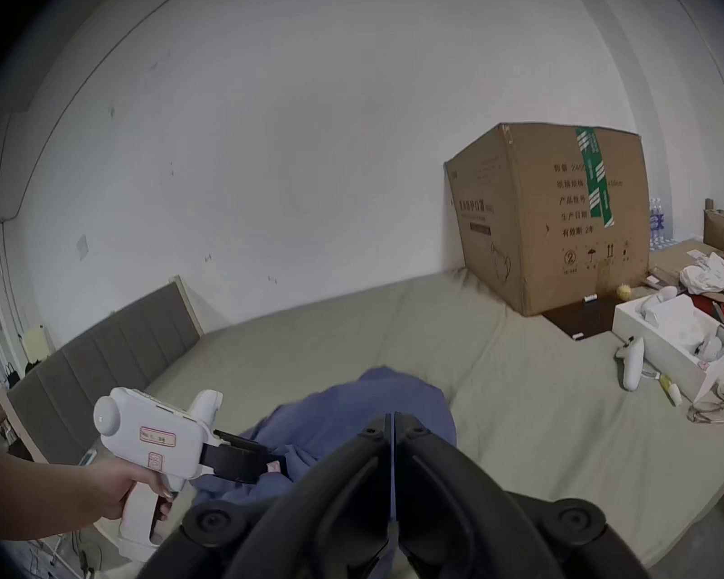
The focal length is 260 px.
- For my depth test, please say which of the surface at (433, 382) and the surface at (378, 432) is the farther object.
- the surface at (433, 382)
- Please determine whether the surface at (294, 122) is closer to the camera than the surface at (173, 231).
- yes
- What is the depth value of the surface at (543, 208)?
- 0.491m
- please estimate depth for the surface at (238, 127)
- 1.024m
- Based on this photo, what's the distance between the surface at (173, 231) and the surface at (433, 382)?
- 1.516m
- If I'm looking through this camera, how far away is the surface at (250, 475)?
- 0.245m
